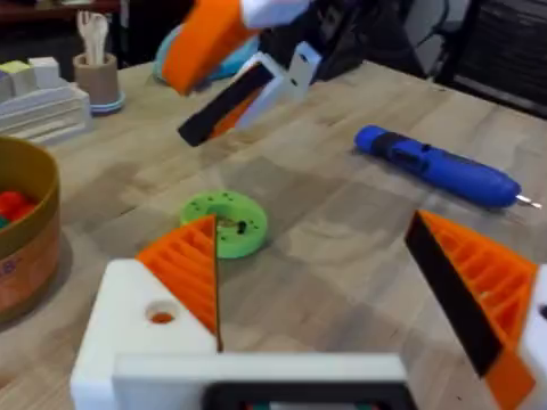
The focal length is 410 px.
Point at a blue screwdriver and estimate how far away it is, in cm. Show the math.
Location: (452, 172)
Edge pixels: (442, 186), (455, 155)
Apparent size = √((455 − 442)² + (186 − 155)²) = 34 px
Real size ≈ 4.2 cm
Depth = focal length × real size ÷ apparent size = 410 × 4.2 ÷ 34 = 50.6 cm
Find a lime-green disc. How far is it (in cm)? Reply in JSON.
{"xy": [237, 211], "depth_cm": 42.7}
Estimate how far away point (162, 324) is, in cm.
11.0
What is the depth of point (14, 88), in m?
0.497
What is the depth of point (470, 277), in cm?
12.9
